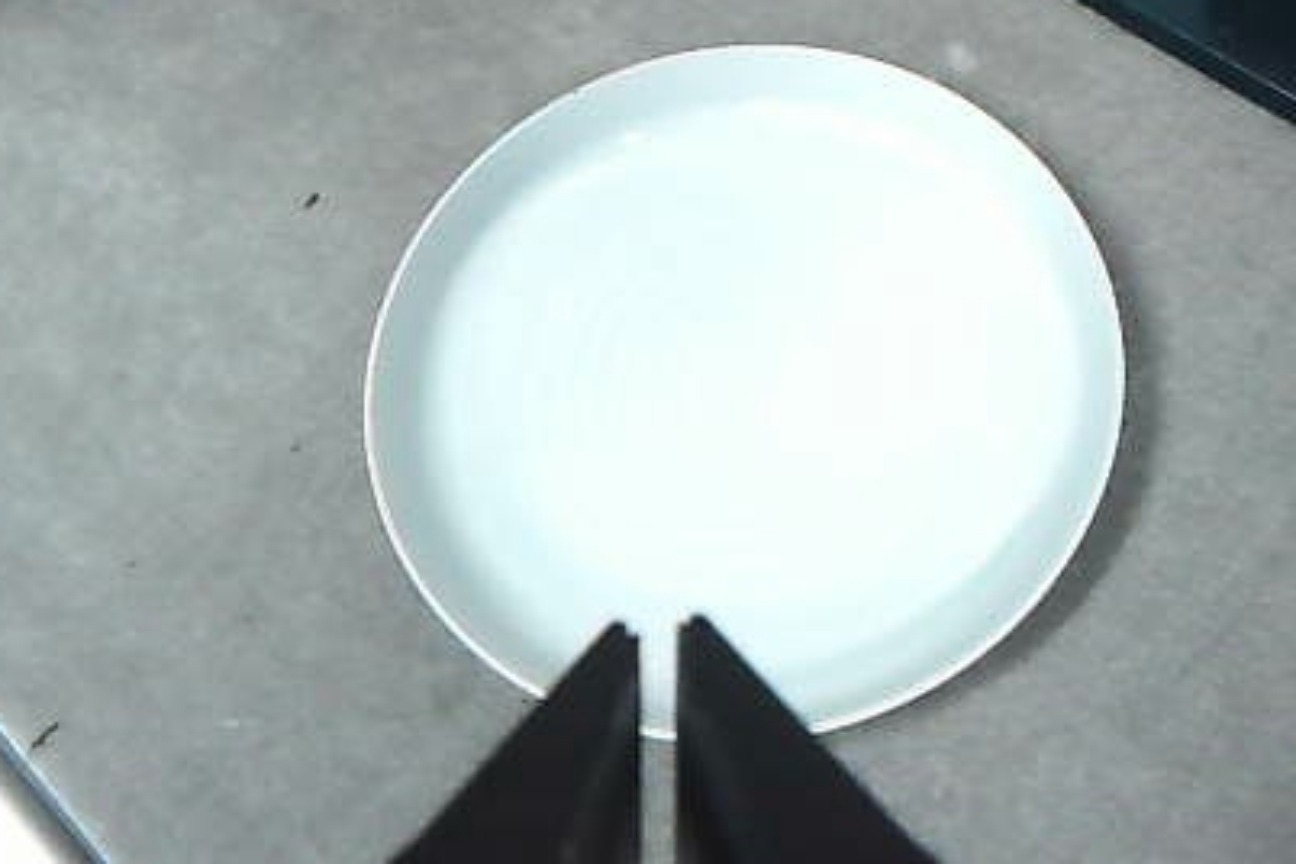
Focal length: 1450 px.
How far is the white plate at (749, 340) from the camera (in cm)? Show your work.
Physical span ≈ 18.5 cm
Edges: (364, 403), (1125, 373)
Span in pixels = sqrt((1125 - 364)^2 + (403 - 373)^2) = 762 px
Depth = focal length * physical span / span in pixels = 1450 * 18.5 / 762 = 35.2 cm
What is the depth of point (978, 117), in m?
0.371
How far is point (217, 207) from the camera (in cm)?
42.4
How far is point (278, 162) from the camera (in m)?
0.427
